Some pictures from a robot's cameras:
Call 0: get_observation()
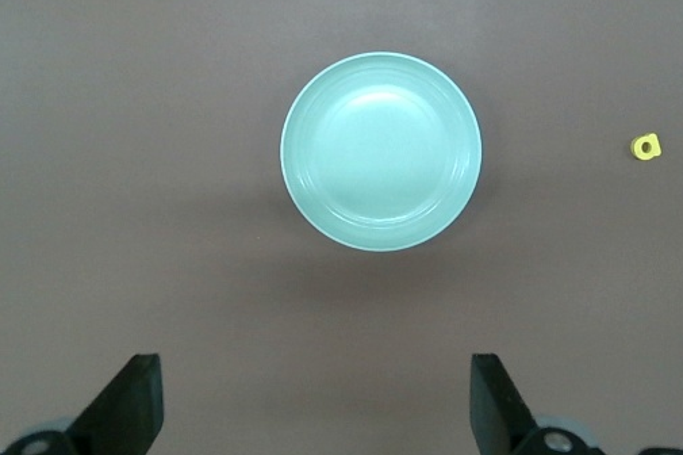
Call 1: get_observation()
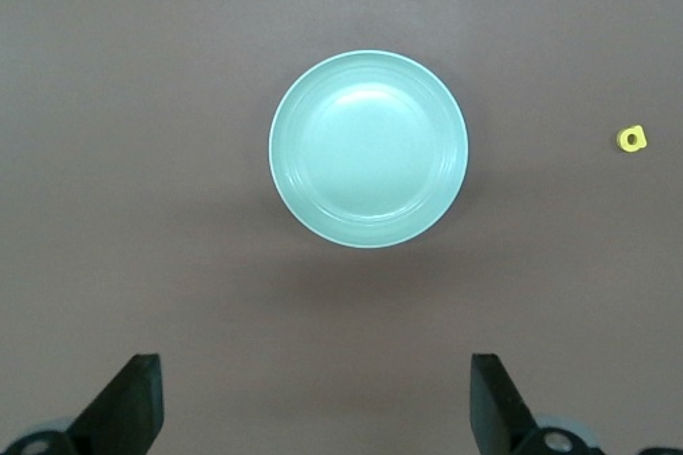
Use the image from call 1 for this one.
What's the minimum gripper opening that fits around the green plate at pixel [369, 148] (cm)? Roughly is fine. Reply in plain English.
The green plate at pixel [369, 148]: about 20 cm.
